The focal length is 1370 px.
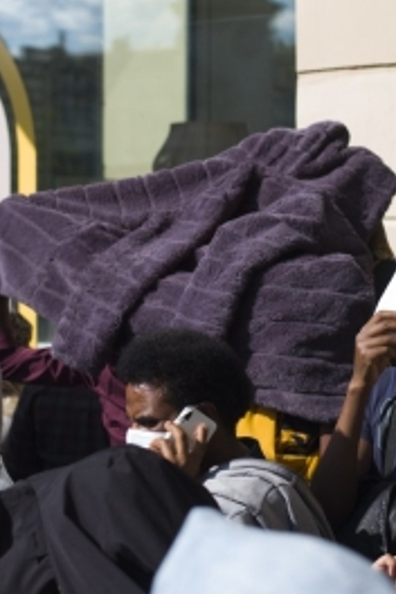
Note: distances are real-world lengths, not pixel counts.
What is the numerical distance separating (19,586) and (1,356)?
1.85 meters

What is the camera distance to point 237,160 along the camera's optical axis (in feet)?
12.0

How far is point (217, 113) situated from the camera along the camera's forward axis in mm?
6562

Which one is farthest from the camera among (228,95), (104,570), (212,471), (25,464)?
(228,95)

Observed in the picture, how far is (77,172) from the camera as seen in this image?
7124 mm

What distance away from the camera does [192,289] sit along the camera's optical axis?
10.8ft

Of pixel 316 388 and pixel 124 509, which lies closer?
pixel 124 509

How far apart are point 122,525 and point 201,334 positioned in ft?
2.66

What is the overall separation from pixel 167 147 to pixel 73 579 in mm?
4538

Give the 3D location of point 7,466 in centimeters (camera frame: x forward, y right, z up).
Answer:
(460, -63, -56)

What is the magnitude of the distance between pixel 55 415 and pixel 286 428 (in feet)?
4.43

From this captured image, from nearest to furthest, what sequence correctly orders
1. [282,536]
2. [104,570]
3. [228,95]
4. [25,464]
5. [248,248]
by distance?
[282,536]
[104,570]
[248,248]
[25,464]
[228,95]

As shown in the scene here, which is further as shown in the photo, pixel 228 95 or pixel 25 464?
pixel 228 95

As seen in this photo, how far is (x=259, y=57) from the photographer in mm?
6416

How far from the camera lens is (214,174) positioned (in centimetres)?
364

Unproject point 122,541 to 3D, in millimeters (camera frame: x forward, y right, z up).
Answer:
(2309, -125, -406)

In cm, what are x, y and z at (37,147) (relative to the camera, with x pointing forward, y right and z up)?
(729, -85, 79)

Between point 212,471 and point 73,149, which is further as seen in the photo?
point 73,149

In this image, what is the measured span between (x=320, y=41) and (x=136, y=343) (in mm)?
2507

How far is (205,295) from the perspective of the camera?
3262 mm

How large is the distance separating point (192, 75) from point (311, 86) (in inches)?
59.3

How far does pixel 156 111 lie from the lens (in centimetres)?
679

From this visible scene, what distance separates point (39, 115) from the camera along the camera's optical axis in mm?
7301
